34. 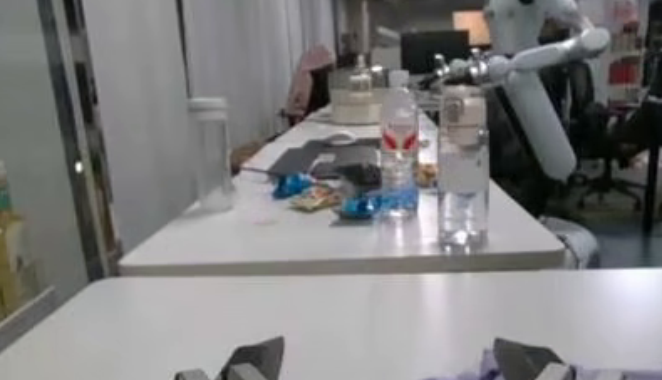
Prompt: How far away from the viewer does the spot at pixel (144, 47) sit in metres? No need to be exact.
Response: Estimated at 2.6 m.

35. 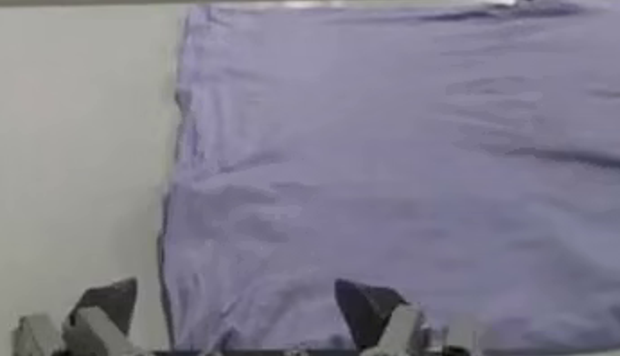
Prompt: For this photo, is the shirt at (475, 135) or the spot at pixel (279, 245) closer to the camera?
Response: Going with the spot at pixel (279, 245).

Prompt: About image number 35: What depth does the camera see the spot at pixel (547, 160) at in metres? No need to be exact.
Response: I'd say 0.4 m.

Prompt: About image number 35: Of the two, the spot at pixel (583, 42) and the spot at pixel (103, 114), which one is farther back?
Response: That would be the spot at pixel (583, 42).

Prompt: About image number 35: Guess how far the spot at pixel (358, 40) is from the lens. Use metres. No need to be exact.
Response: Around 0.5 m.

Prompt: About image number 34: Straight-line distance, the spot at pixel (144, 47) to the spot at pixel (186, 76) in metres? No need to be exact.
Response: Somewhere around 0.5 m.

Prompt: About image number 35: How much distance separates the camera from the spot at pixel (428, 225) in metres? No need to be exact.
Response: It's 0.3 m away.

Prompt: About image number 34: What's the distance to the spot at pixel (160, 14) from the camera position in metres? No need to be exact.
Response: Looks like 2.8 m.

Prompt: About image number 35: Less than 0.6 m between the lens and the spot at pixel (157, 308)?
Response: yes

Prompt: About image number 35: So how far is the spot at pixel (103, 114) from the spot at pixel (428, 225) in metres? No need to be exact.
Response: Close to 0.2 m.

